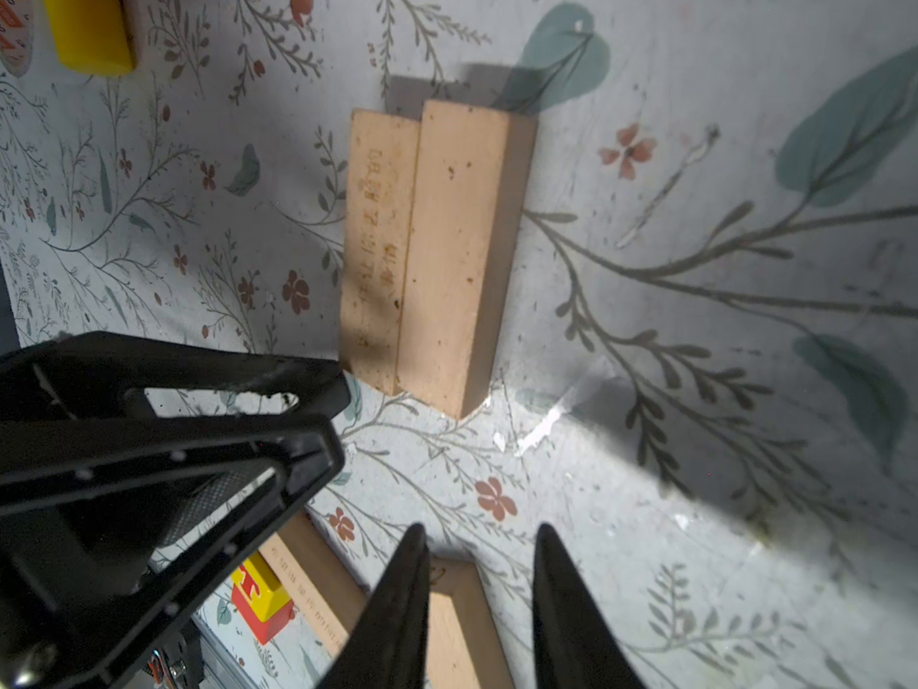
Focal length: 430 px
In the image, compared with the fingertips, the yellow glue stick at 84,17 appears higher.
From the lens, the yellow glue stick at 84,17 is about 181 mm away.
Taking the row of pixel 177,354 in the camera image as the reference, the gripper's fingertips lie below it.
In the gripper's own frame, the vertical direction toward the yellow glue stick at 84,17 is up.
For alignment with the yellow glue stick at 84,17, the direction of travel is left.
